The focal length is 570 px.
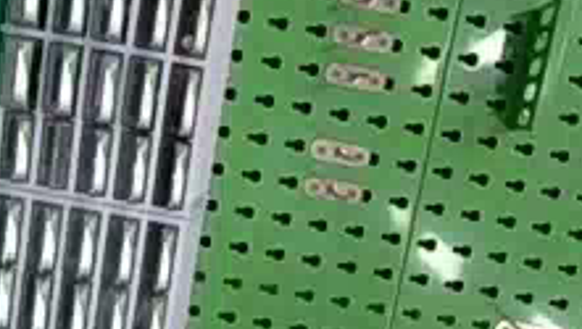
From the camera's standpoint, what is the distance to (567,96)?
75.8cm

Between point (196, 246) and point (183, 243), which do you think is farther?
point (196, 246)

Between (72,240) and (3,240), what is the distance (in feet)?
0.24

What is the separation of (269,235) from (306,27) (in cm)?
28.1

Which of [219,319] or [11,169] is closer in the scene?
[11,169]

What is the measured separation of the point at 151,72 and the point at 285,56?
0.21 meters

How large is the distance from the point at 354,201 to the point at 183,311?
0.884 ft

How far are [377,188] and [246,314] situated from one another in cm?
25.2

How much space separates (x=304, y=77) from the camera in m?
0.76

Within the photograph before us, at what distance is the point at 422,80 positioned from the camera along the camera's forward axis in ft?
2.48

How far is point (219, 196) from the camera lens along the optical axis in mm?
768

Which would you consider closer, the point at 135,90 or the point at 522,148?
the point at 135,90

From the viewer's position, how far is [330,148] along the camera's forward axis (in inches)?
30.07

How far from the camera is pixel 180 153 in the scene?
60.9 cm

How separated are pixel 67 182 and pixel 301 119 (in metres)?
0.31

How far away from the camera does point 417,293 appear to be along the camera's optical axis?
77.9cm

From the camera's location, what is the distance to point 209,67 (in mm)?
621

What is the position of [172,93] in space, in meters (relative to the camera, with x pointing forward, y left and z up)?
(0.611, 0.127, 0.075)

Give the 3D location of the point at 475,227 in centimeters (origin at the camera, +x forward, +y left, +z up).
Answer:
(77.1, -25.0, -8.7)

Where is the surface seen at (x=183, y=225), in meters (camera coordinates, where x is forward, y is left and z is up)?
(0.622, 0.119, -0.067)

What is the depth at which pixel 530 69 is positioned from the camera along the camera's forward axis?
0.72m
